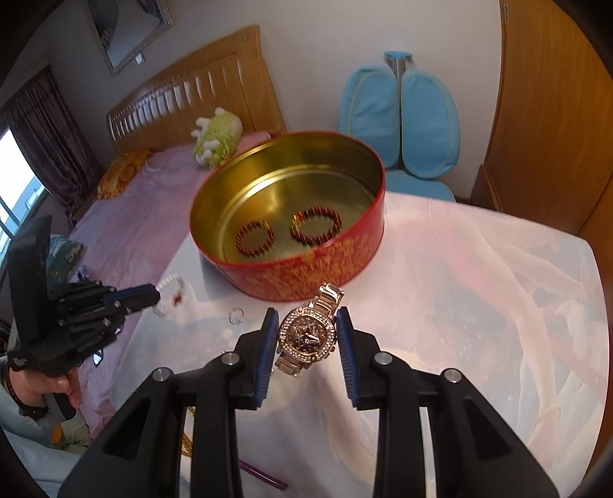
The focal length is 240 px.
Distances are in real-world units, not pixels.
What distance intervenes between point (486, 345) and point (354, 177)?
0.317 meters

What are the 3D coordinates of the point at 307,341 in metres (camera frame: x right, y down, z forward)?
(-0.002, 0.046, 0.120)

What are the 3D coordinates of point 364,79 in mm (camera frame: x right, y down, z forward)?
(174, -568, 589)

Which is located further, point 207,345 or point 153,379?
point 207,345

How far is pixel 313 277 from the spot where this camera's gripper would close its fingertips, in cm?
11.0

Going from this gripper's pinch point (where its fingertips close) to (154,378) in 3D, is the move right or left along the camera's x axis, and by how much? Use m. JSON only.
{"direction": "left", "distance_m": 0.055}

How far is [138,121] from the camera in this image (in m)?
1.179

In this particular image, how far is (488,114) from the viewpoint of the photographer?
0.675m

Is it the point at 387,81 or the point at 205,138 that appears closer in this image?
the point at 387,81

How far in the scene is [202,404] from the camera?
0.175ft

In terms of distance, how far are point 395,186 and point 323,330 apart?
2.542 feet

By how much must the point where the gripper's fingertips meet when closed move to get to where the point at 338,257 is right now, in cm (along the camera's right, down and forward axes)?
(2.6, -3.4, 9.8)

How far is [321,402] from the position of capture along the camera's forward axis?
0.660ft

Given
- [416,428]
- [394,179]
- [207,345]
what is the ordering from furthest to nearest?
[394,179], [207,345], [416,428]

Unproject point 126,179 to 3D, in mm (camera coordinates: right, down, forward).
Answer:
(-1324, -538, 1234)

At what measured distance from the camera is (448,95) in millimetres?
517

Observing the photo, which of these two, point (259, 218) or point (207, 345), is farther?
point (259, 218)

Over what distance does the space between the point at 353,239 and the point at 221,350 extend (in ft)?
0.656

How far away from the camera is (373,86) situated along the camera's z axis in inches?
23.51

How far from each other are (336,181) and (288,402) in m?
0.333

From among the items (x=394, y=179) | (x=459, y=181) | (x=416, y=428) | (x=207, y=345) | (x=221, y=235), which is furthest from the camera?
(x=459, y=181)

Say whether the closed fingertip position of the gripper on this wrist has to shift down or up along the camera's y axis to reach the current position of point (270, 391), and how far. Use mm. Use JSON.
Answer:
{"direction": "down", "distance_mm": 109}

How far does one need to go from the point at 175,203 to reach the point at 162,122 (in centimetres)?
81.7

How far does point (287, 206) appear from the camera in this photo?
36.7cm

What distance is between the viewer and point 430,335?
8.51 inches

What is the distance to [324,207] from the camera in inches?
13.76

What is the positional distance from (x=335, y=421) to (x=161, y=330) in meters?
0.268
